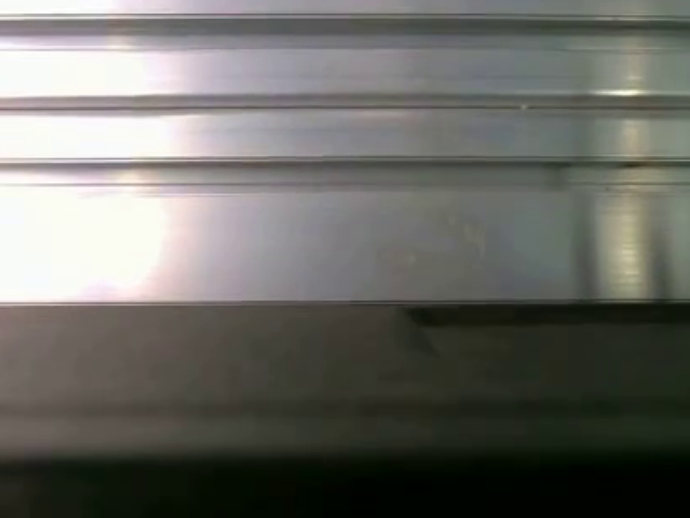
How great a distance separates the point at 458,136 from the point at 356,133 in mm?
29

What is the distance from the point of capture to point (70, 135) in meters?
0.201

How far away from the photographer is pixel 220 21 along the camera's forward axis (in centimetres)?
19.4

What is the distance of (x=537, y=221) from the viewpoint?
0.196m

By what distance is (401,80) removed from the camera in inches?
7.61

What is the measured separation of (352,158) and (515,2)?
0.063m

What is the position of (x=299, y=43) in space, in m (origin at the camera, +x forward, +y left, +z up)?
(0.194, 0.012, 0.061)

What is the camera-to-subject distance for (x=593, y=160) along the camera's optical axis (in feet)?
0.632

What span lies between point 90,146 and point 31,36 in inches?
1.34

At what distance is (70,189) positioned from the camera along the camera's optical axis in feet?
0.668

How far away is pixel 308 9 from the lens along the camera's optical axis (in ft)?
0.630

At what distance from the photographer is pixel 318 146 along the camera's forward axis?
19.7 cm

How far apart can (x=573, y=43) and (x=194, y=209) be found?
0.119 meters

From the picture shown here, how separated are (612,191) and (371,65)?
0.079 meters

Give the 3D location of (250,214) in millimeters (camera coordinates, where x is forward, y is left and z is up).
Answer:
(202, 27, 13)

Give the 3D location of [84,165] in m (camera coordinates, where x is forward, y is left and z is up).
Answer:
(0.203, 0.075, 0.027)

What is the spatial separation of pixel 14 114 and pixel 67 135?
0.052ft

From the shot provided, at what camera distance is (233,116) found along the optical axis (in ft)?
0.648
